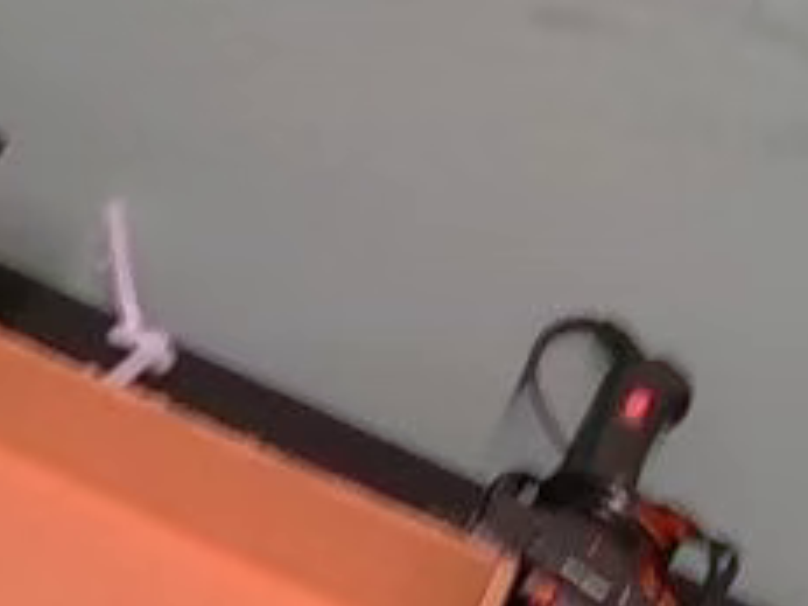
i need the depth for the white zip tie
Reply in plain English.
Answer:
Looks like 501 mm.
